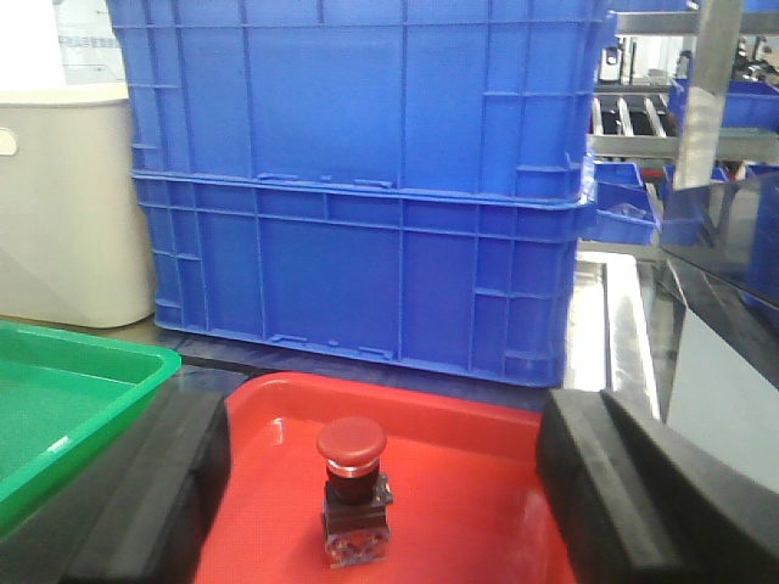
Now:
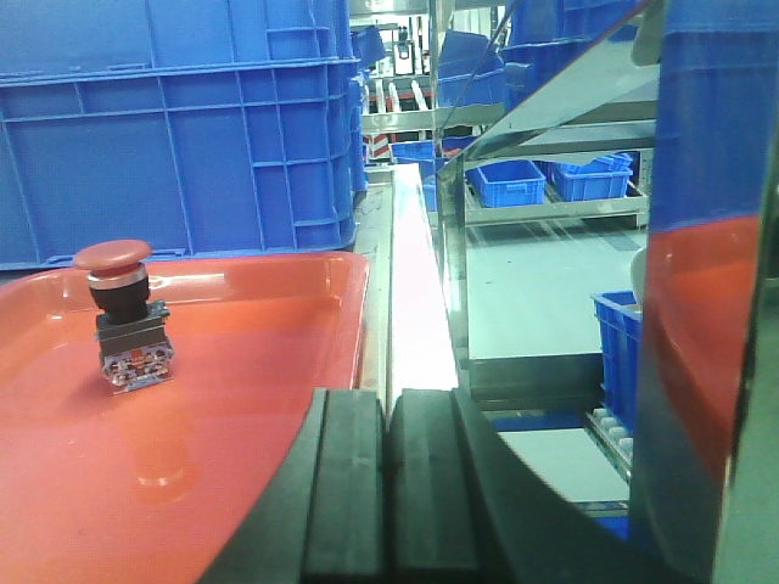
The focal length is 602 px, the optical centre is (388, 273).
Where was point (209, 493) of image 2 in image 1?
out of view
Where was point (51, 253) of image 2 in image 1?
[275, 332]
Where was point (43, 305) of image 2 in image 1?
[269, 409]
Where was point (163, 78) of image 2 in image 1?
[405, 200]
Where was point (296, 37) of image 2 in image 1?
[546, 176]
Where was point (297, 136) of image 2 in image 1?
[526, 271]
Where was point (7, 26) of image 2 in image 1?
[274, 132]
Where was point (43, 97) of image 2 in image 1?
[294, 200]
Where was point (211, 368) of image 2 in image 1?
[420, 553]
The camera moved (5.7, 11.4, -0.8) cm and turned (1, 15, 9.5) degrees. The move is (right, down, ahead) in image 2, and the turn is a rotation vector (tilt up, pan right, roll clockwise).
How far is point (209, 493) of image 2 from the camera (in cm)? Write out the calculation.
Match in image 1: out of view, so can't triangulate
Depth by eye: about 24.7 cm
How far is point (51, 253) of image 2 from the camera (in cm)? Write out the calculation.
Match in image 1: (275, 332)
Lens distortion: small
With the camera's turn undone = (275, 332) rotated by (-1, -15, -9.5) degrees = (113, 382)
Parallax in y = 382 - 253 = 129 px
Pixels from centre = 382 - 273 = 109 px
Depth = (focal length * move down - pixels from centre * move ahead) / parallax = (602 * 11.4 - 109 * (-0.8)) / 129 = (6862.8 - (-87.2)) / 129 = 6950 / 129 = 53.9 cm
